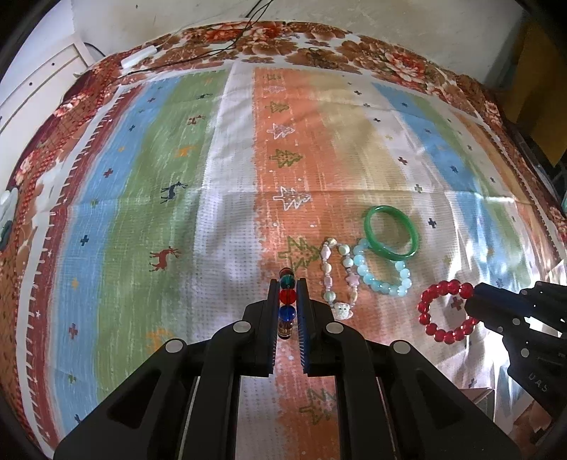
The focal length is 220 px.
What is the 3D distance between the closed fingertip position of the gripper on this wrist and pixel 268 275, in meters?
0.074

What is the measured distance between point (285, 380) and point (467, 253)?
0.294 m

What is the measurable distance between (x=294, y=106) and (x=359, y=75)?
1.095 feet

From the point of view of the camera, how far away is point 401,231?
243mm

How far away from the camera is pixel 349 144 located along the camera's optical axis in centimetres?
30.7

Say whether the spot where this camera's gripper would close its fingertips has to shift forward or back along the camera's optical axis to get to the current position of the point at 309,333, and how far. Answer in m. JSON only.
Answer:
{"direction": "back", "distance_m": 0.053}

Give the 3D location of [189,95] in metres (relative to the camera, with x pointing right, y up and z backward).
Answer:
(-0.198, 0.281, -0.345)

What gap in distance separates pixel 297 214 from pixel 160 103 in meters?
0.379

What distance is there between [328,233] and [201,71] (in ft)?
1.700

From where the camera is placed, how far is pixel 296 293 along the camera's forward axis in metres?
0.112

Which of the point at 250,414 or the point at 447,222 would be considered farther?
the point at 447,222

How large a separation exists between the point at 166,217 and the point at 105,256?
92mm

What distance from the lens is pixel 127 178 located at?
238 millimetres

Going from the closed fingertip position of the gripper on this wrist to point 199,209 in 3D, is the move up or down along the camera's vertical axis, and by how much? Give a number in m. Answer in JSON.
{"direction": "up", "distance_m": 0.062}

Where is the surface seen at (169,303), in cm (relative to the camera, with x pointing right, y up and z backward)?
(-11.0, -6.5, -17.5)

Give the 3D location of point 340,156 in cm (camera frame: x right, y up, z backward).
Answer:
(7.6, 11.1, -29.2)

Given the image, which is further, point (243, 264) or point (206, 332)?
point (243, 264)

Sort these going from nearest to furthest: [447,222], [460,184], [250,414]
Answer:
[250,414] → [447,222] → [460,184]

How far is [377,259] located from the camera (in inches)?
8.79

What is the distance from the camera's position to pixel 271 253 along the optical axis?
214mm

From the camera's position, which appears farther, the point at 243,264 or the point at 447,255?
the point at 447,255

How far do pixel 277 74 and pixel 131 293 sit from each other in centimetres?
51.4

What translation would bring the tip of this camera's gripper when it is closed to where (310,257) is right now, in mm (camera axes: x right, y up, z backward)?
(23, 11, -87)

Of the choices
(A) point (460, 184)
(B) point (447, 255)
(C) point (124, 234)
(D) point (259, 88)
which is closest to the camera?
(C) point (124, 234)

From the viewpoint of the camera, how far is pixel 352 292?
0.202m

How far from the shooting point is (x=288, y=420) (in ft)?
0.449

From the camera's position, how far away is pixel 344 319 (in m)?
0.189
